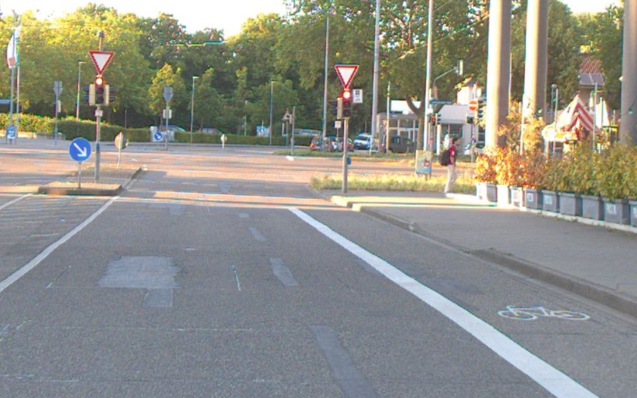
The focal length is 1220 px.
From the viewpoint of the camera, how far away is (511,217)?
2486 centimetres

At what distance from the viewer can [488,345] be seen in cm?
931

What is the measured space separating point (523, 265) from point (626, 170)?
7057 millimetres

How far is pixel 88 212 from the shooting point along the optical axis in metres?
24.4

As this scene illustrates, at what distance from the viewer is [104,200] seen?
28535 millimetres

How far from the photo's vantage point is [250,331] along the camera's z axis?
9694mm

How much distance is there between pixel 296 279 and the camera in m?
13.6

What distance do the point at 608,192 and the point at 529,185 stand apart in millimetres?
6870

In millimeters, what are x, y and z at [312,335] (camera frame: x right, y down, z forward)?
(-56, 1008, 9542)

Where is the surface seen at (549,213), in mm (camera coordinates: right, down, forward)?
(4838, 290, 26051)

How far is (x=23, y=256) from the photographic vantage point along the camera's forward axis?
50.1ft

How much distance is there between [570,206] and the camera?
2475 centimetres

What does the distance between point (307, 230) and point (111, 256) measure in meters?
5.91

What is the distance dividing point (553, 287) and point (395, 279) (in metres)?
1.71

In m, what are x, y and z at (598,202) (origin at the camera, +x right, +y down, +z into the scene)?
(5.21, 0.05, 23.20)

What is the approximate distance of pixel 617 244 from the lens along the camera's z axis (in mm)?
18433

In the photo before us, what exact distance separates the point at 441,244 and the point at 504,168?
10.9 metres

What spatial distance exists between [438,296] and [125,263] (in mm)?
4468
